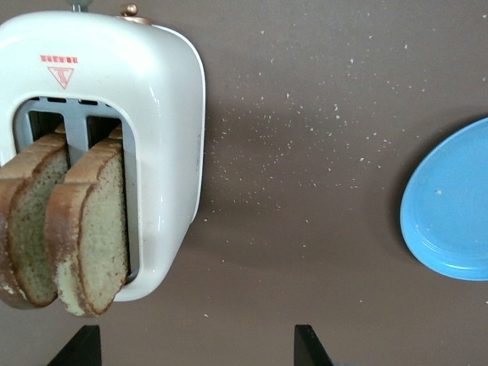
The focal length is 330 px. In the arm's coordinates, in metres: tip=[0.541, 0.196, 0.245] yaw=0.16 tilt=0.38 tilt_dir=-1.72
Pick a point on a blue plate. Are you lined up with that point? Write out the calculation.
Blue plate: pixel (445, 197)
Going straight down, the gripper lands at: (235, 168)
Offset right in the image ≈ 0.240 m
Offset up in the image ≈ -0.027 m
Image right, in the arm's axes = (cos(yaw), sin(yaw)) = (cos(0.16), sin(0.16)) = (0.987, 0.159)
Image up, in the arm's axes = (-sin(yaw), cos(yaw)) = (-0.159, 0.987)
Move = offset right * image right + offset up * image up = 0.240 * (0.987, 0.159) + (-0.027) * (-0.159, 0.987) = (0.241, 0.012) m
New position = tip + move = (0.541, 0.196) + (0.241, 0.012) = (0.782, 0.208) m
Distance to move = sqrt(0.241^2 + 0.012^2) = 0.241 m
Lined up (within 0.02 m)? 0.241 >= 0.02, so no
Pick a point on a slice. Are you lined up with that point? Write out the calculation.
Slice: pixel (9, 205)
Going straight down, the gripper lands at: (235, 168)
Offset right in the image ≈ -0.109 m
Offset up in the image ≈ 0.051 m (measured parallel to the ground, though from here the point appears below the landing spot)
Image right, in the arm's axes = (cos(yaw), sin(yaw)) = (cos(0.16), sin(0.16)) = (0.987, 0.159)
Image up, in the arm's axes = (-sin(yaw), cos(yaw)) = (-0.159, 0.987)
Move = offset right * image right + offset up * image up = -0.109 * (0.987, 0.159) + 0.051 * (-0.159, 0.987) = (-0.116, 0.033) m
New position = tip + move = (0.541, 0.196) + (-0.116, 0.033) = (0.425, 0.229) m
Distance to move = sqrt((-0.116)^2 + 0.033^2) = 0.121 m
Lined up (within 0.02 m)? 0.121 >= 0.02, so no
